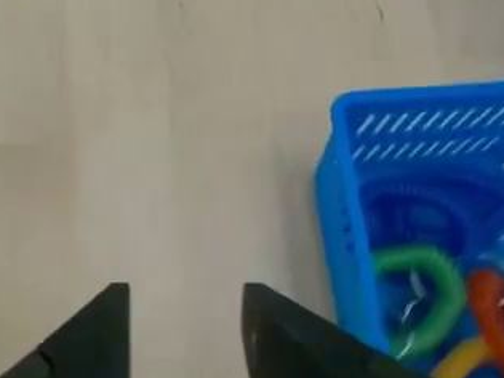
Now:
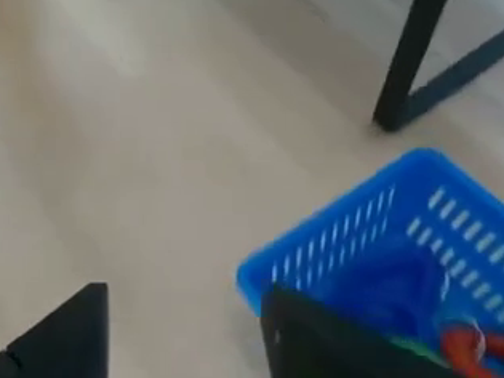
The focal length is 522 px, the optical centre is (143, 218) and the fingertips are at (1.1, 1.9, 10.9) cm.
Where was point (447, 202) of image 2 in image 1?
out of view
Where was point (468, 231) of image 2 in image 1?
out of view
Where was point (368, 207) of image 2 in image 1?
[497, 113]
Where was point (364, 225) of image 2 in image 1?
[477, 129]
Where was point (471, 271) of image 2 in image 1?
out of view
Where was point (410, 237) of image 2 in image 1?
out of view
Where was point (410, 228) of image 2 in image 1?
out of view
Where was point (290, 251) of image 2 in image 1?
[394, 112]
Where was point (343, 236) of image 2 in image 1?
[451, 128]
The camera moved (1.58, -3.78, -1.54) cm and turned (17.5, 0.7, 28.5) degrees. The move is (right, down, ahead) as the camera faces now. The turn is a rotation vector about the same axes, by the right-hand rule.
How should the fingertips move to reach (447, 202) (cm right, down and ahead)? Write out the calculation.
Same point in image 1: out of view, so can't triangulate
Depth by eye: about 23.9 cm
Right of the camera = (x - centre x) * depth / focal length = (447 - 143) * 23.9 / 522 = 13.9 cm
Down from the camera = (y - centre y) * depth / focal length = (202 - 218) * 23.9 / 522 = -0.7 cm
Offset = (right, down, depth) - fingertips = (13.9, -0.7, 23.9) - (1.1, 1.9, 10.9) = (12.8, -2.6, 13.0) cm
Would the fingertips close on that exact spot? no
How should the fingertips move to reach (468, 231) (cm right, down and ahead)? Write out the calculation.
Same point in image 1: out of view, so can't triangulate
Depth by eye: about 23.6 cm
Right of the camera = (x - centre x) * depth / focal length = (468 - 143) * 23.6 / 522 = 14.7 cm
Down from the camera = (y - centre y) * depth / focal length = (231 - 218) * 23.6 / 522 = 0.6 cm
Offset = (right, down, depth) - fingertips = (14.7, 0.6, 23.6) - (1.1, 1.9, 10.9) = (13.6, -1.3, 12.7) cm
Would the fingertips close on that exact spot? no
